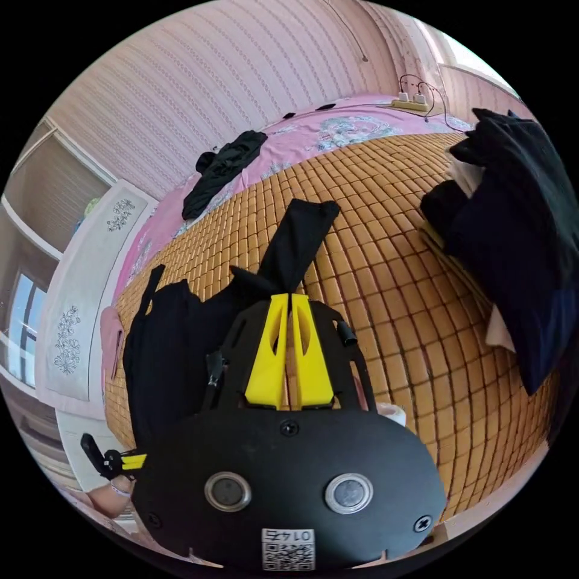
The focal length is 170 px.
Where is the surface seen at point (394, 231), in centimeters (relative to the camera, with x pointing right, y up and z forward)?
(15.7, 9.5, 21.1)

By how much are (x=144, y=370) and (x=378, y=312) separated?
0.537 meters

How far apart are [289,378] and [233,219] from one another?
0.382m

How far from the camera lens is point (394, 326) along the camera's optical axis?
17.0cm

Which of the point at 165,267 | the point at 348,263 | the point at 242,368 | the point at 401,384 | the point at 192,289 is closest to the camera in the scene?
the point at 242,368

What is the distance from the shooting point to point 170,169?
0.998 m

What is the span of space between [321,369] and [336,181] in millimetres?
370

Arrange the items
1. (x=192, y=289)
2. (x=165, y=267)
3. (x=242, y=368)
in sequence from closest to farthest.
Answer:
(x=242, y=368), (x=192, y=289), (x=165, y=267)

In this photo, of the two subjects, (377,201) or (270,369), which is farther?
(377,201)

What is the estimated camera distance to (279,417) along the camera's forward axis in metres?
0.047

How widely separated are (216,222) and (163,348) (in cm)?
36.1

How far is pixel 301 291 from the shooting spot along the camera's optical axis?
23.9 centimetres

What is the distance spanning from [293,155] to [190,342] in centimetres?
59.9

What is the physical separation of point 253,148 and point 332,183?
1.933 ft

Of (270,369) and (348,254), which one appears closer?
(270,369)

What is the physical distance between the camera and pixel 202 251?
1.311 feet

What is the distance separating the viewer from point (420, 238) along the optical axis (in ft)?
0.627

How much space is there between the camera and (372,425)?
42 mm

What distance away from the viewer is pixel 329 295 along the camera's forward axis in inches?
8.57

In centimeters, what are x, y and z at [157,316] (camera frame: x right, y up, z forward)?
(-35.1, -5.5, 36.9)

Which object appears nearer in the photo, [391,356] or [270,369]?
[270,369]

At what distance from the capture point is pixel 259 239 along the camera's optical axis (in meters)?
0.319

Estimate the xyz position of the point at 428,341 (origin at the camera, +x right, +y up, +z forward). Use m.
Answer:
(0.156, -0.051, 0.147)
